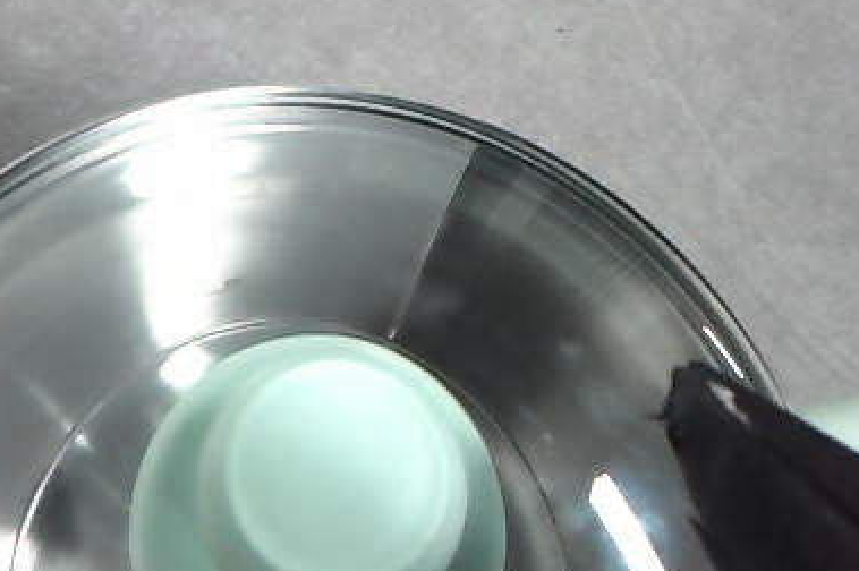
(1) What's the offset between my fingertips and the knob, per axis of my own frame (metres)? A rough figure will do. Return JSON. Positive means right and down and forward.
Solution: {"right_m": 0.00, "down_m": 0.00, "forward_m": -0.01}
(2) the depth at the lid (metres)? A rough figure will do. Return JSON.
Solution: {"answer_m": 0.21}
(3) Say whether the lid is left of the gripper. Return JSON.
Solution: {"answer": true}
